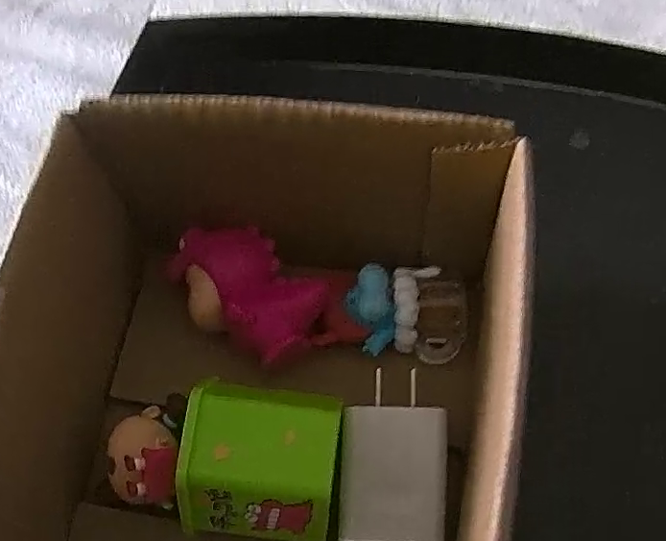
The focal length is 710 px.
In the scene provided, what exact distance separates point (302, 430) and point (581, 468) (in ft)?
0.35

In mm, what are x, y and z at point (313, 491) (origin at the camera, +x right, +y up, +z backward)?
(-5, -62, -194)

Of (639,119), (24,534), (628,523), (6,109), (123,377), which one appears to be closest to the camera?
(24,534)

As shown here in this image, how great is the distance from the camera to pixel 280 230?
9.82 inches

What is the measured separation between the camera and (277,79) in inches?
13.24

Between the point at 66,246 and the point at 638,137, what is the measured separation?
0.803 feet

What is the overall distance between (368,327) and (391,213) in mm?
40

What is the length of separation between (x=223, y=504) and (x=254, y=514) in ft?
0.03

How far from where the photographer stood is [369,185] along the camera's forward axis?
0.23 metres

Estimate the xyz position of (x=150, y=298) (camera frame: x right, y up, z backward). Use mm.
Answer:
(-69, -10, -265)

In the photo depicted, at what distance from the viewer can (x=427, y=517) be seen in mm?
205

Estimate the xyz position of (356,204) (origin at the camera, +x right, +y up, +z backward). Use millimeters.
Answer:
(8, 22, -232)

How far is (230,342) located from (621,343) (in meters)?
0.15

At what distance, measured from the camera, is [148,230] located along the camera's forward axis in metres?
0.26

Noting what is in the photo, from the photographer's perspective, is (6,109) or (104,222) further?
(6,109)

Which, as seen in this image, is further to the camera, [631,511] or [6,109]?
[6,109]

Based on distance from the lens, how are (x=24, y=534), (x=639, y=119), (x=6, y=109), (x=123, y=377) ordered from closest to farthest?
(x=24, y=534)
(x=123, y=377)
(x=639, y=119)
(x=6, y=109)

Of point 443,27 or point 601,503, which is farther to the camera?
point 443,27

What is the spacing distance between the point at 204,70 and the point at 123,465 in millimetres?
208

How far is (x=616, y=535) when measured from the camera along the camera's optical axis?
222 mm

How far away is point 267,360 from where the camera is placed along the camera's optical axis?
229mm

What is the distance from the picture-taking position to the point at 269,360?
22.9cm

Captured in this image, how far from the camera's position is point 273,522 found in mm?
200
